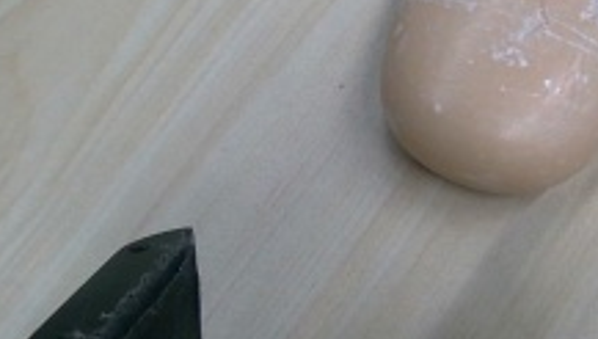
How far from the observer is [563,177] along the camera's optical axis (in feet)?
0.424

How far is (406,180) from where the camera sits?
0.149 meters

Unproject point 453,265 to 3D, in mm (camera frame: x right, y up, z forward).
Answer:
(37, -23, 140)

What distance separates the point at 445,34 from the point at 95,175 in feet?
0.312

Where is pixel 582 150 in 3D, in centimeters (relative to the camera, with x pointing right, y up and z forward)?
(6.2, 0.4, 12.7)

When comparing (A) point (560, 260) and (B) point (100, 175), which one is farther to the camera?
(B) point (100, 175)

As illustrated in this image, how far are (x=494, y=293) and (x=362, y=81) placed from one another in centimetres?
6.5

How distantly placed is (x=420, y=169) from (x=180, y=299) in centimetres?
8.1

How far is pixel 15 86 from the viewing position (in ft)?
0.571

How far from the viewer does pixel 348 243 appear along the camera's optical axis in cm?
14.6

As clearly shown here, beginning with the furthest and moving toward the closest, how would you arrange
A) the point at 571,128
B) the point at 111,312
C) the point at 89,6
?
the point at 89,6, the point at 571,128, the point at 111,312

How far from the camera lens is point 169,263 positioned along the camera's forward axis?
0.086 m

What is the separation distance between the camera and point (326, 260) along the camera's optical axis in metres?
0.145

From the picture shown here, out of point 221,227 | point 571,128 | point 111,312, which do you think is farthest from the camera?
point 221,227

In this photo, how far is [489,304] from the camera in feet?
0.445

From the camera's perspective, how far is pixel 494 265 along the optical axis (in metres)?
0.139

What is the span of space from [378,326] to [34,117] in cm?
10.8

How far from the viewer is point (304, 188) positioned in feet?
0.499

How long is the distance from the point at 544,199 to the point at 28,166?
13.3 centimetres

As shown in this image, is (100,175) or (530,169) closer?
(530,169)

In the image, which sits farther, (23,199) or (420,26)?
(23,199)

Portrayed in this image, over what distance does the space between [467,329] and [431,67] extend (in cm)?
6.1

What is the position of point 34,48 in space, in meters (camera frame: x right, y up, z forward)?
(-0.073, 0.033, 0.178)
